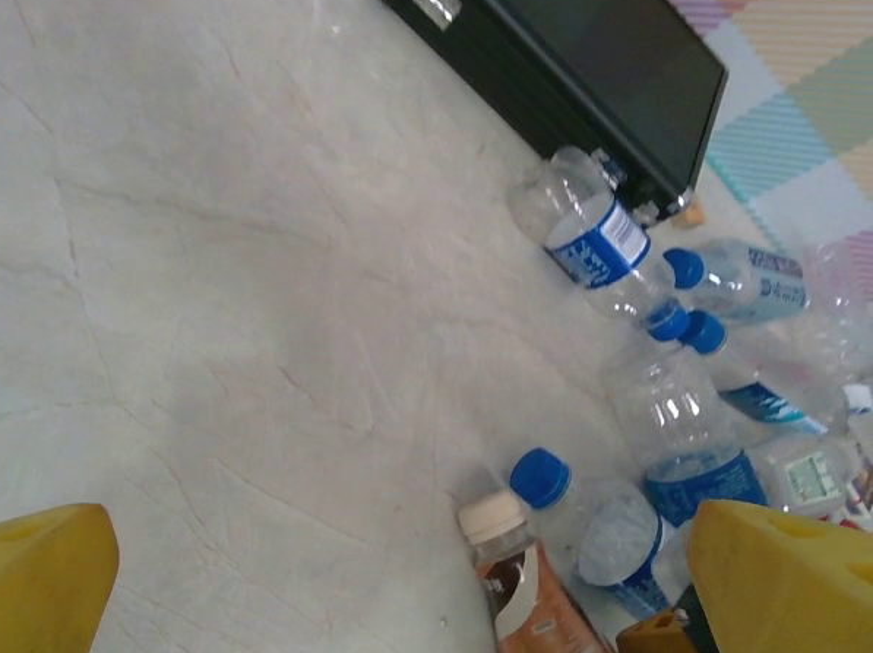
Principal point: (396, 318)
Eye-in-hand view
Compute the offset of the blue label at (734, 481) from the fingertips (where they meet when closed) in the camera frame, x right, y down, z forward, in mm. 205, 64, 253
